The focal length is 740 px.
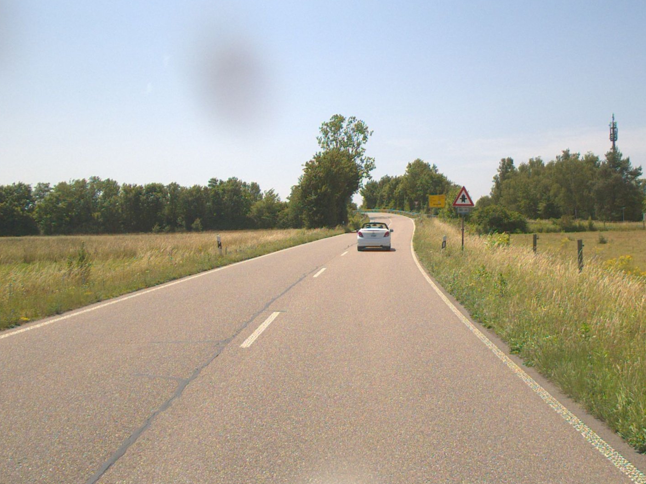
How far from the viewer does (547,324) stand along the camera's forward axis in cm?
947

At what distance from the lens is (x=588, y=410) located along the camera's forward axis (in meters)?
6.26

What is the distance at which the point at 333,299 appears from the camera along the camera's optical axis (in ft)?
49.5

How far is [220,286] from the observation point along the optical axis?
17.9 meters

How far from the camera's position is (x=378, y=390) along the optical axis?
6940 millimetres

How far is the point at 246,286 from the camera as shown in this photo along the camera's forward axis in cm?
1798

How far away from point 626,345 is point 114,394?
5508 mm

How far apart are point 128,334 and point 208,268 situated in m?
13.4

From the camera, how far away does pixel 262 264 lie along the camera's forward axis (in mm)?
26519

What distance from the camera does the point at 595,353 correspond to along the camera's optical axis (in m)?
7.45

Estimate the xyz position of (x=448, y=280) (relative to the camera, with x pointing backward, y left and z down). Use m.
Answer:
(-18.05, -3.09, 0.91)

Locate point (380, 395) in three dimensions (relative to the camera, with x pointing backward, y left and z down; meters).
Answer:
(-6.72, -0.53, 1.33)

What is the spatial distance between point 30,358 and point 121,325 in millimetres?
2837

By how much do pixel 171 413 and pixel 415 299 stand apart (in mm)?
9453

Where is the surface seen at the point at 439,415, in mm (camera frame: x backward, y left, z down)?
(-6042, -956, 1361)

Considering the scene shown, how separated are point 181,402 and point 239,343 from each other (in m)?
3.24

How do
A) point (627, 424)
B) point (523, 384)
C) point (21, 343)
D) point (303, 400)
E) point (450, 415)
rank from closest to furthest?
point (627, 424), point (450, 415), point (303, 400), point (523, 384), point (21, 343)

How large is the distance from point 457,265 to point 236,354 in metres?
13.8

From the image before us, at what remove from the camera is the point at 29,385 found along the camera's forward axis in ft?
23.7

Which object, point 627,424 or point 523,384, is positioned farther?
point 523,384

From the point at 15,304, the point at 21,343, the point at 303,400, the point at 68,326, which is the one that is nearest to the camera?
the point at 303,400

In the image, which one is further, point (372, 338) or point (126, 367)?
point (372, 338)

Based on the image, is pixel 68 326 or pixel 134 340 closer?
pixel 134 340
